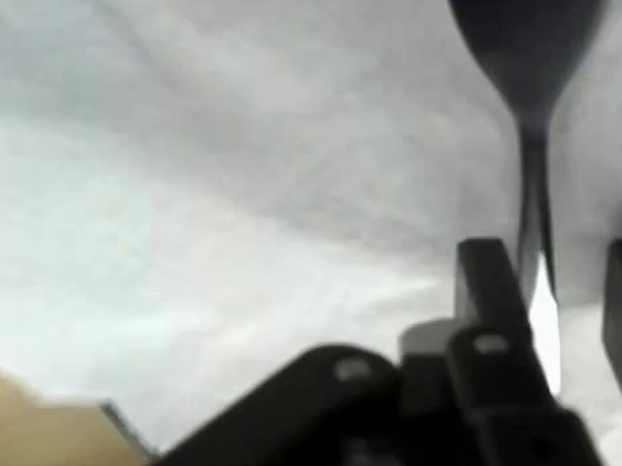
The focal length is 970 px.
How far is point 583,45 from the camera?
0.15 meters

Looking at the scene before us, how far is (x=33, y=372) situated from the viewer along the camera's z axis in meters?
0.20

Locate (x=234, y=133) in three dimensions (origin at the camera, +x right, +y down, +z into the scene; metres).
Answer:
(-0.013, -0.017, 0.168)

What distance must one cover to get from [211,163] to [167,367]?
0.159ft

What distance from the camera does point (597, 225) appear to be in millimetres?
167

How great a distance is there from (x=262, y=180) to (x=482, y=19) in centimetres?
4.9

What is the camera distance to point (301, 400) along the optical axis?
11.4cm

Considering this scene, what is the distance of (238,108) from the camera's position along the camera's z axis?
165mm

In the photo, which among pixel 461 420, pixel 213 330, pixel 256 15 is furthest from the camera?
pixel 213 330

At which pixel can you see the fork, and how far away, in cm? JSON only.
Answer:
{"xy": [530, 31], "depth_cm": 14.8}

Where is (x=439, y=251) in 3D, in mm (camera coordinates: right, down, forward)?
(23, 3, 174)

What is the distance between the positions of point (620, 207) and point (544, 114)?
24 mm

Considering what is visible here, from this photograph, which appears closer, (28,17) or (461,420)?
(461,420)

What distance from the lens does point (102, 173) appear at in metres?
0.18

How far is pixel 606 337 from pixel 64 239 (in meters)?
0.10

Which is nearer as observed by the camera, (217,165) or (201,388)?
(217,165)

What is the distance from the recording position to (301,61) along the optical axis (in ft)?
0.52

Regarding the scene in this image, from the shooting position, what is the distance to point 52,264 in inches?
7.41
